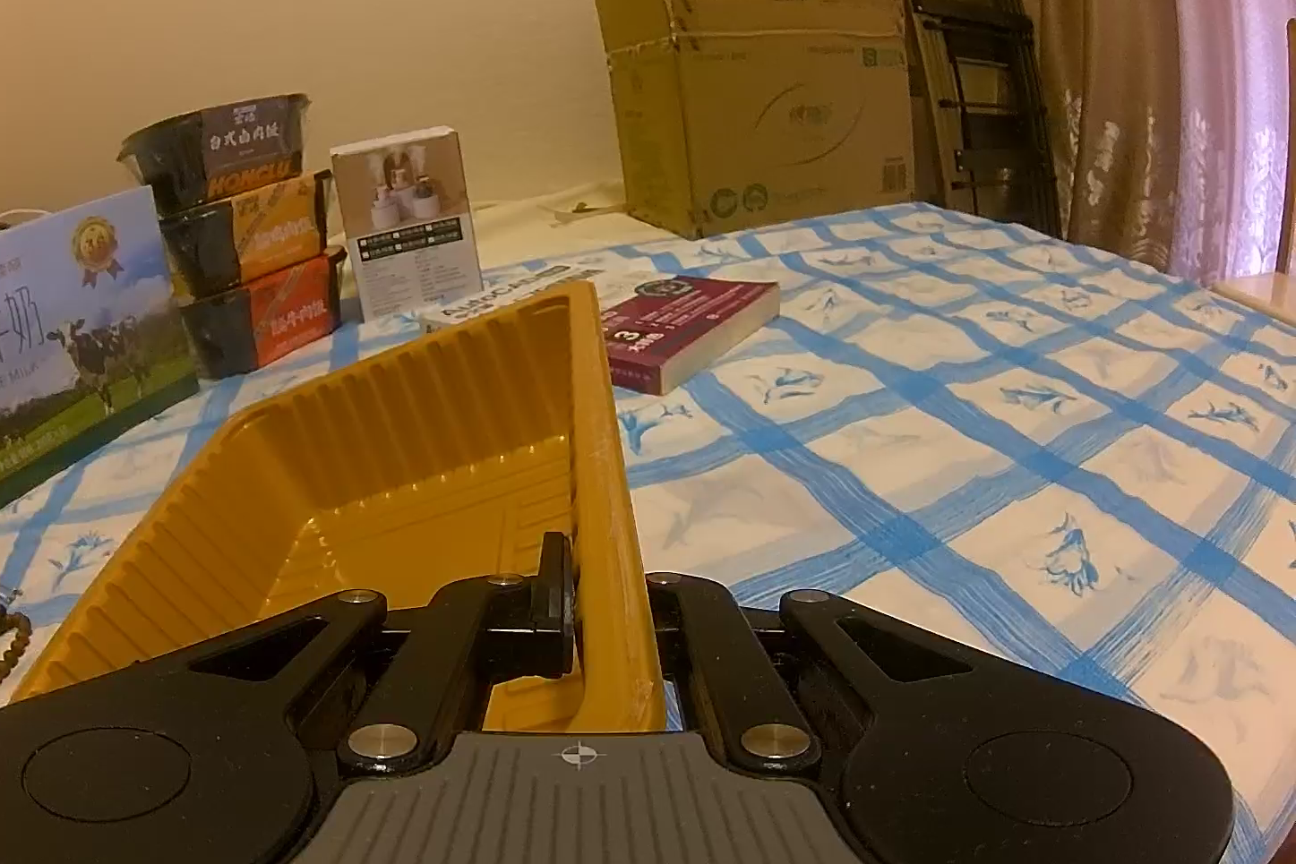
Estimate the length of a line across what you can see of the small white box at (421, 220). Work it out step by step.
Real size ~ 12.7 cm
Endpoints: (349, 234), (469, 211)
Size in pixels = sqrt((469 - 349)**2 + (234 - 211)**2) = 122 px
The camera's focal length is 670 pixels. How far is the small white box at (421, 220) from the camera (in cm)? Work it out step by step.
Depth = focal length * real size / size in pixels = 670 * 12.7 / 122 = 69.7 cm
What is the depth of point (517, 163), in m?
1.246
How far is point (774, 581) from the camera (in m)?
0.252
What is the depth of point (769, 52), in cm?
78.7
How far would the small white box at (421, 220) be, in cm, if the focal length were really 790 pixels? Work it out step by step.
Depth = focal length * real size / size in pixels = 790 * 12.7 / 122 = 82.2 cm
